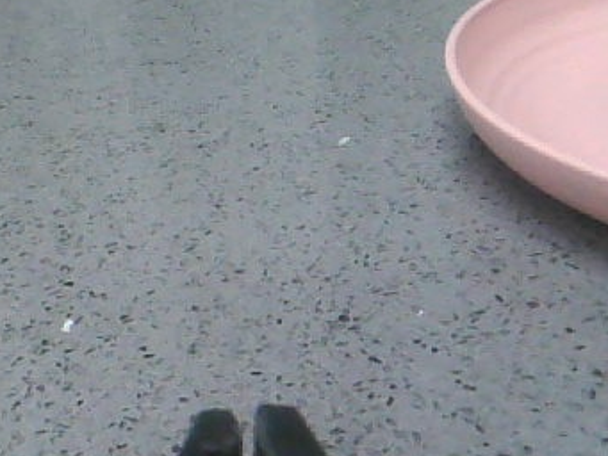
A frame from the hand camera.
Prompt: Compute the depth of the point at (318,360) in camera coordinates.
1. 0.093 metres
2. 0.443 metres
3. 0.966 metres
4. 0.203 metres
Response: 4

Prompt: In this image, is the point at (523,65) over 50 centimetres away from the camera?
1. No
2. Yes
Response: 1

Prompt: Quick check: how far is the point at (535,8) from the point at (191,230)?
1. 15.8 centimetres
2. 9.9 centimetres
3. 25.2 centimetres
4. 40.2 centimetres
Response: 1

